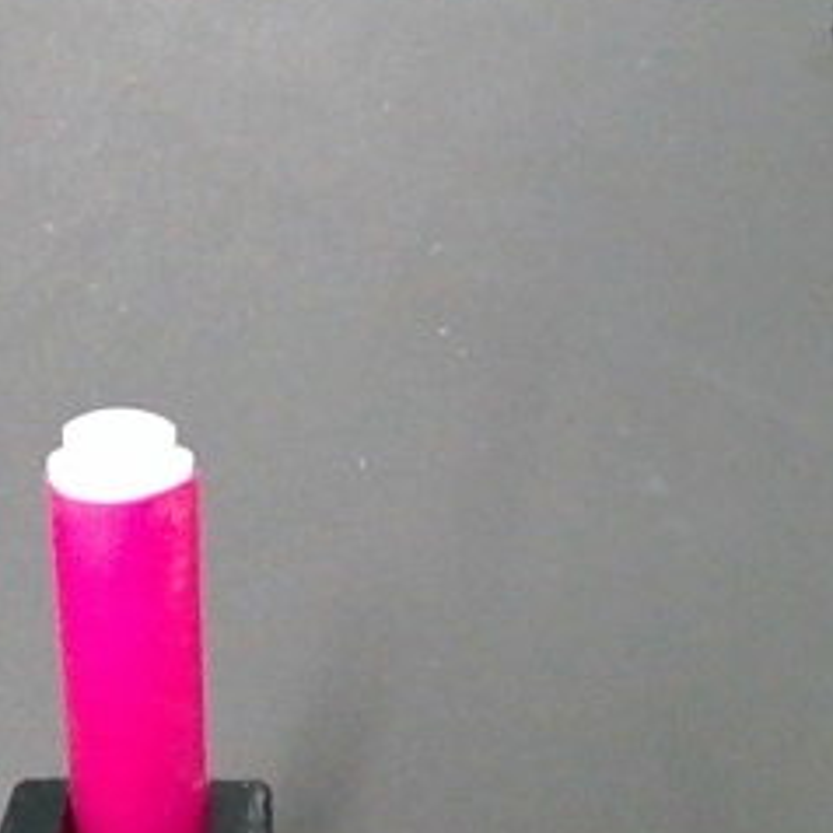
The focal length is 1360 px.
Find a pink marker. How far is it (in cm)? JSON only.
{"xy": [124, 481], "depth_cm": 12.2}
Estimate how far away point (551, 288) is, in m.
0.398
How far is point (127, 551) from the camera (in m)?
0.123
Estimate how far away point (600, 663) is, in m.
0.344
